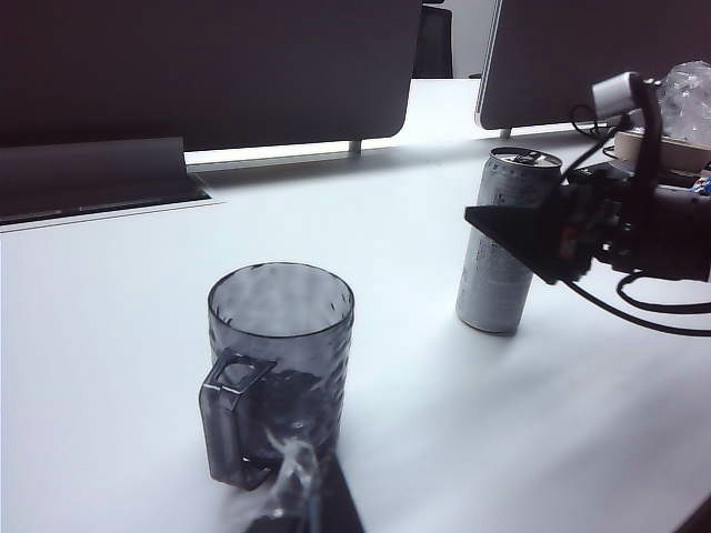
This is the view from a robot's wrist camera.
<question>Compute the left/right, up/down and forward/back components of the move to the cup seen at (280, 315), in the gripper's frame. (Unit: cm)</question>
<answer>left 4.5 / down 9.7 / forward 19.3</answer>
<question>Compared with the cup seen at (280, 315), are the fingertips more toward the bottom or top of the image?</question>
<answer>Bottom</answer>
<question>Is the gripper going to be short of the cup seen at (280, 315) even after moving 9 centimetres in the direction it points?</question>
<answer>Yes</answer>
